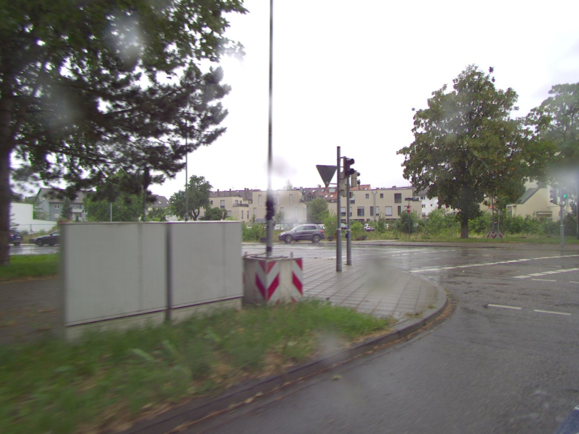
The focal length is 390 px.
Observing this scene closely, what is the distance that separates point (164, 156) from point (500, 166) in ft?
86.1

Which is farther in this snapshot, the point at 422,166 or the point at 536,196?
the point at 536,196

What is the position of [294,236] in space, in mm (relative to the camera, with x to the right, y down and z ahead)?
(410, 1698, 35497)

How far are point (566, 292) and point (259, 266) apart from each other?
6.28m

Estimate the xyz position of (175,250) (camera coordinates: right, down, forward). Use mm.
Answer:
(-1474, 421, 4925)

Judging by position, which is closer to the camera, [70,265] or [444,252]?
[70,265]

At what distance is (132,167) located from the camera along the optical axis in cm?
1391

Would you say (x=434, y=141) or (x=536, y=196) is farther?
(x=536, y=196)

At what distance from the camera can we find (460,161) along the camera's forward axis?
2986cm

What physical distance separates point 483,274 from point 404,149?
21714 millimetres

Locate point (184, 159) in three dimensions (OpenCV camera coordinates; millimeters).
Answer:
(-3876, -2016, 14041)

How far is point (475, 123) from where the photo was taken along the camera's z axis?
28553 millimetres

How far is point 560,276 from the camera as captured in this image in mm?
9826

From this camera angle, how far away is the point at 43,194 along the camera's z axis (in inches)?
526

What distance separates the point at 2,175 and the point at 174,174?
195 inches

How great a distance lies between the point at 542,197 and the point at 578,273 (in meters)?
53.5

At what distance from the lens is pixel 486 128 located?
2694cm

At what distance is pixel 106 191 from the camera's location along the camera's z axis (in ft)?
43.7

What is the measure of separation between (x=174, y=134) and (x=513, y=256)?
44.2 ft

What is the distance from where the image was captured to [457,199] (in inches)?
1150

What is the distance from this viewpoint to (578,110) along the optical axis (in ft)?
100

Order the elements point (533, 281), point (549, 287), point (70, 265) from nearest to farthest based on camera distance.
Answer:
point (70, 265) < point (549, 287) < point (533, 281)

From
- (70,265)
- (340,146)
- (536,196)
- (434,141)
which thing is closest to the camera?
(70,265)
